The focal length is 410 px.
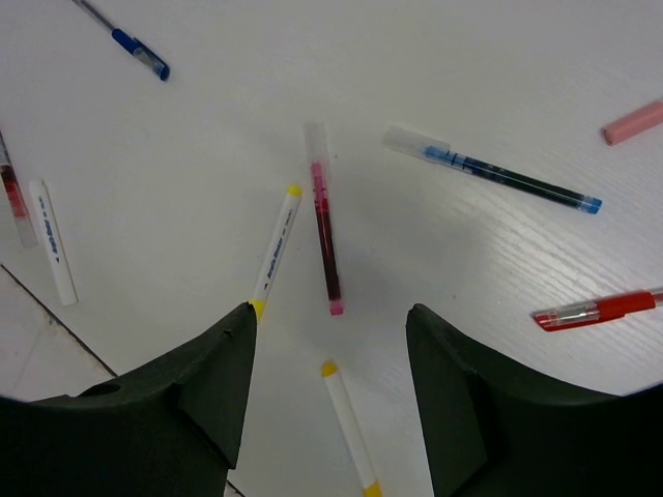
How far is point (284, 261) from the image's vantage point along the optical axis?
1.030ft

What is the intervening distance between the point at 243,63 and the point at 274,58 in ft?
0.085

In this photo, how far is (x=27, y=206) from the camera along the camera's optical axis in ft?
1.289

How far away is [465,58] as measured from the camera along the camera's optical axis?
26.8 cm

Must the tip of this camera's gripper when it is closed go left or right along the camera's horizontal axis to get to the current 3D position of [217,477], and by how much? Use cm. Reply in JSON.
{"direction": "left", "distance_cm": 2.7}

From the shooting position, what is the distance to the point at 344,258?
299 millimetres

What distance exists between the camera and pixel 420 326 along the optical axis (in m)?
0.125

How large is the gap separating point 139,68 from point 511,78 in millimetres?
297

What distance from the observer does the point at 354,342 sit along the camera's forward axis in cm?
30.0

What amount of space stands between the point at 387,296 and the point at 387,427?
9.6 centimetres

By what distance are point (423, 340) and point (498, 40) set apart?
0.228m

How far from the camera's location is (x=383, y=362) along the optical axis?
29.4 centimetres

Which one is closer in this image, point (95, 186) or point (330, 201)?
point (330, 201)

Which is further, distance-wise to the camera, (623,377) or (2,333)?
(2,333)

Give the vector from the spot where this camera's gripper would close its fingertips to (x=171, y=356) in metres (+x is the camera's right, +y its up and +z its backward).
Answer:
(-0.037, -0.003, 0.053)

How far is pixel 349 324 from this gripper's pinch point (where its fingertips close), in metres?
0.155

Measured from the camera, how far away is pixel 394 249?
0.946 feet

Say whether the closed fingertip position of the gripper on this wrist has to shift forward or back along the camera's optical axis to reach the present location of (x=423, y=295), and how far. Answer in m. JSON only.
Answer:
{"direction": "forward", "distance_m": 0.135}

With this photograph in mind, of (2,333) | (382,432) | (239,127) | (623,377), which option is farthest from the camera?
(2,333)

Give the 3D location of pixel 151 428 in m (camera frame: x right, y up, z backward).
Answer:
(-0.030, -0.028, -0.064)

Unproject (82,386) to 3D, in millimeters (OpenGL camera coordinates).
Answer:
(-239, -124, -376)

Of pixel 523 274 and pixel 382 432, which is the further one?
pixel 382 432

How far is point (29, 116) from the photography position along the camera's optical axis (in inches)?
15.17

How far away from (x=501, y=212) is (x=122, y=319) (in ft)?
1.076

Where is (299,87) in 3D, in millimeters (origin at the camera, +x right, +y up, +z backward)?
(-29, 124, -303)

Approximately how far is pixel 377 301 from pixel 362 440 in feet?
0.346

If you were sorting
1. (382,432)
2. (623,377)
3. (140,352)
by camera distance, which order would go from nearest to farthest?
(623,377) → (382,432) → (140,352)
